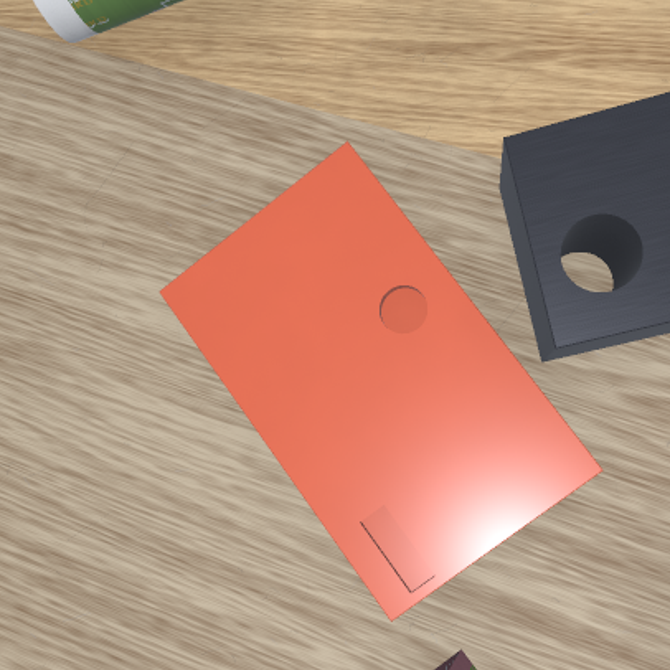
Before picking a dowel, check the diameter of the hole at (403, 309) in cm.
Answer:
2
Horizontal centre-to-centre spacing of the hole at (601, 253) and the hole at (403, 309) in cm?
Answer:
8
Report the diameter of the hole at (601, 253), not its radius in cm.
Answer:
3
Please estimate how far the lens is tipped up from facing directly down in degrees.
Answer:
13
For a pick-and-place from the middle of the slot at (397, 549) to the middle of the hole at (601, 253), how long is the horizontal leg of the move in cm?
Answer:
15
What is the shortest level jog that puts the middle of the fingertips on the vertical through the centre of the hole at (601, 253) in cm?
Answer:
12
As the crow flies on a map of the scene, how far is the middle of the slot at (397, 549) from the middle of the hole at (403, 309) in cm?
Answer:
11
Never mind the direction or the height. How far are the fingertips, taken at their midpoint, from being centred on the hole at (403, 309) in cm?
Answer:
9
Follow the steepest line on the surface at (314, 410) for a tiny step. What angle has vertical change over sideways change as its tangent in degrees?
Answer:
0
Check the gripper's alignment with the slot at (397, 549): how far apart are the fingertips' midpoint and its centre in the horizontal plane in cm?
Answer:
3
